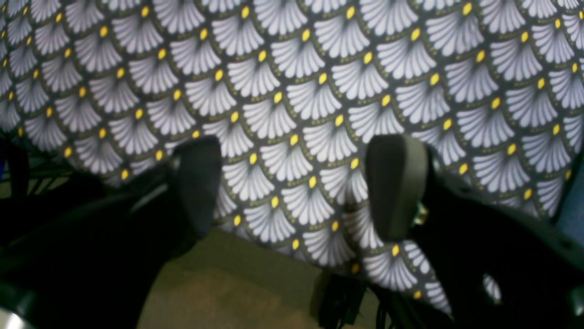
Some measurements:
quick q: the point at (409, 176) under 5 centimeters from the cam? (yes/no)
no
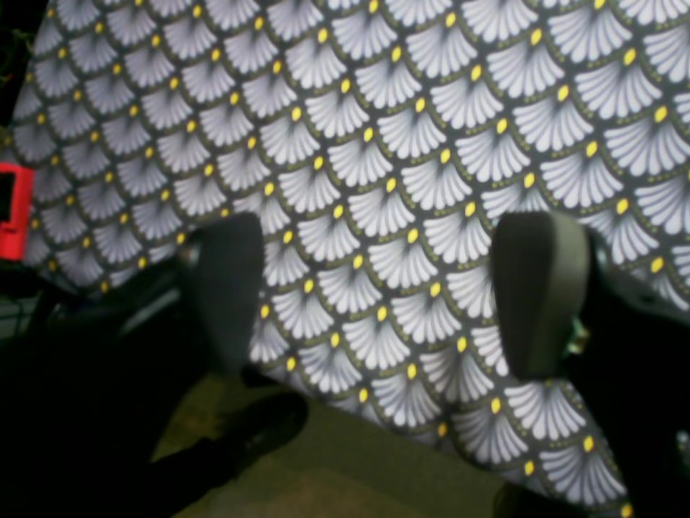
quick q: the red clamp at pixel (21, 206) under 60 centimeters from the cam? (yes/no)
yes
